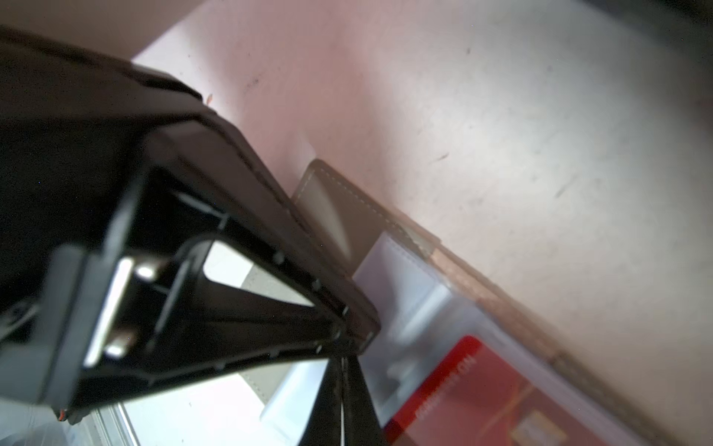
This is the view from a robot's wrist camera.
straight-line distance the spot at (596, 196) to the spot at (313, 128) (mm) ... 97
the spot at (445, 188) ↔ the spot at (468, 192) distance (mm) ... 7
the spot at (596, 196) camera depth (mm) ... 67
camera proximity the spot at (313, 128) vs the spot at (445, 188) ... spot at (445, 188)
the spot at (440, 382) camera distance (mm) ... 78
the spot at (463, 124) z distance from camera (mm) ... 80
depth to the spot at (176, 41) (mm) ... 148
